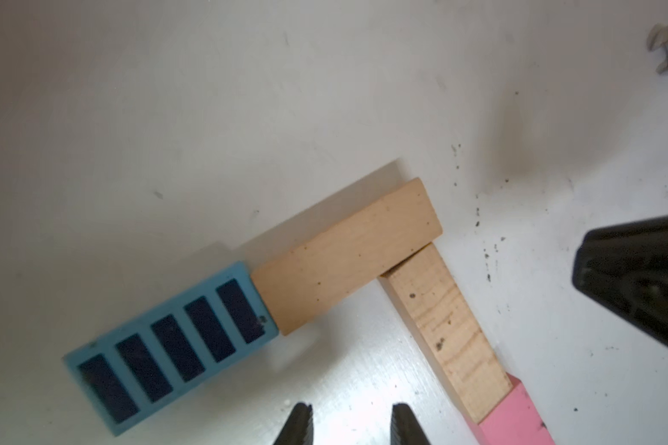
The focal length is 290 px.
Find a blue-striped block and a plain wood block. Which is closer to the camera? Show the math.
Blue-striped block: pixel (150, 360), depth ≈ 8.9 cm
Plain wood block: pixel (419, 284), depth ≈ 11.7 cm
Comparison: 8.9 < 11.7
Closer: blue-striped block
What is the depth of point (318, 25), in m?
0.109
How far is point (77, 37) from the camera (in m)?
0.089
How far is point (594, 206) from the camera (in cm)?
15.0
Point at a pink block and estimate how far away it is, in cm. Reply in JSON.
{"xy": [513, 435], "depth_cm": 13.0}
